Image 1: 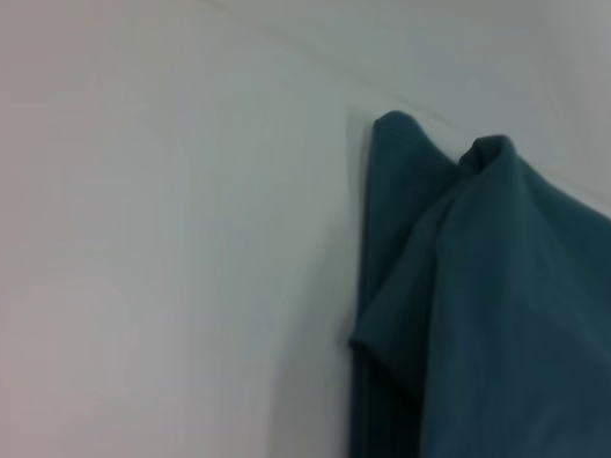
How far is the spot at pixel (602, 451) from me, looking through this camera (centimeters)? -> That's 28.5 centimetres.
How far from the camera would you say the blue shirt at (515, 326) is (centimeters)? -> About 29.7 centimetres.
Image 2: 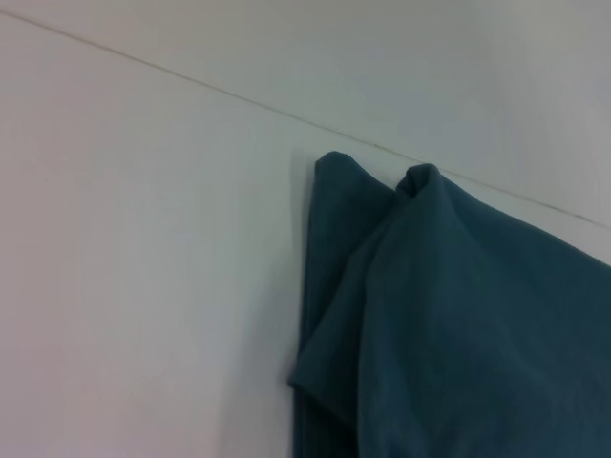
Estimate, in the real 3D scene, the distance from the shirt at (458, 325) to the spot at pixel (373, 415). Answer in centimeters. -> My estimate is 7.7 centimetres.
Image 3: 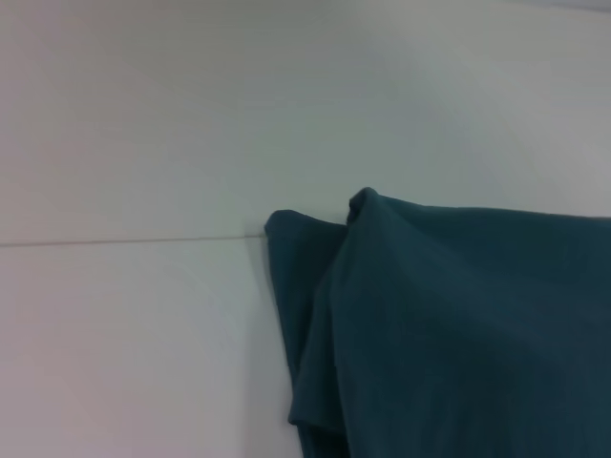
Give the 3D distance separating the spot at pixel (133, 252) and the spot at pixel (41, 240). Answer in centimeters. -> Looks like 4.5 centimetres.
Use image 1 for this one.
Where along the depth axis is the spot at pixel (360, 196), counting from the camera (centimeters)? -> Looks like 30.4 centimetres.
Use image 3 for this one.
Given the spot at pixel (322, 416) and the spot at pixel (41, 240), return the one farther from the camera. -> I'd go with the spot at pixel (41, 240).
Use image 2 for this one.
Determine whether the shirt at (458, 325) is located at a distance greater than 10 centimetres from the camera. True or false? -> True.
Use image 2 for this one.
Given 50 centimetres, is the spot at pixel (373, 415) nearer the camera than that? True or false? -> True.
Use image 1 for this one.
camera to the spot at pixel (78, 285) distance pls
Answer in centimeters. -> Its depth is about 20.6 centimetres.
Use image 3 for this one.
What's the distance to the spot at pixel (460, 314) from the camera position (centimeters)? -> About 29.6 centimetres from the camera.
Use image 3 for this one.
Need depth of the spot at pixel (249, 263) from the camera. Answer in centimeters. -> I'd estimate 31.1 centimetres.
